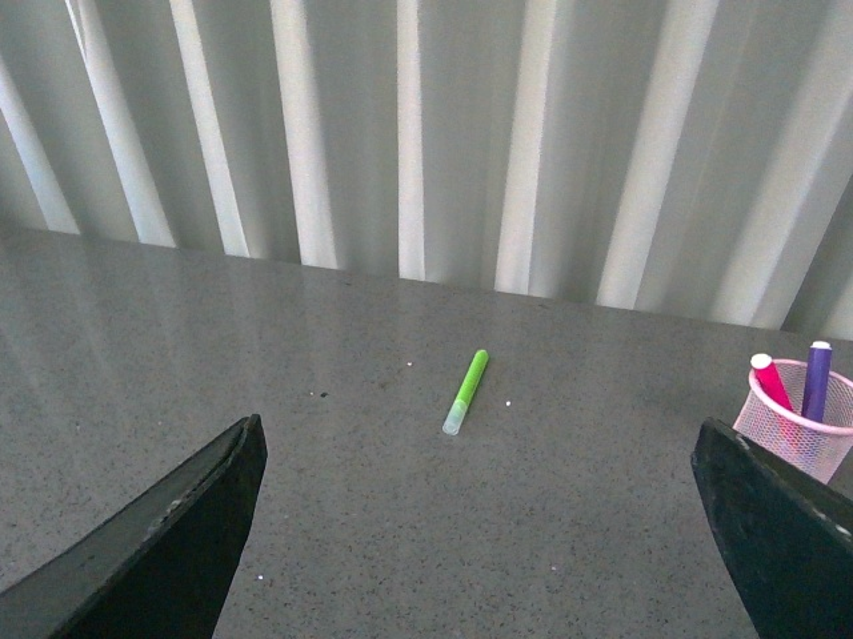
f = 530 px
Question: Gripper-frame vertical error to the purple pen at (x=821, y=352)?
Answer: down 0.157 m

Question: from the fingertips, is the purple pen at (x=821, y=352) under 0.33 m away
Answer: no

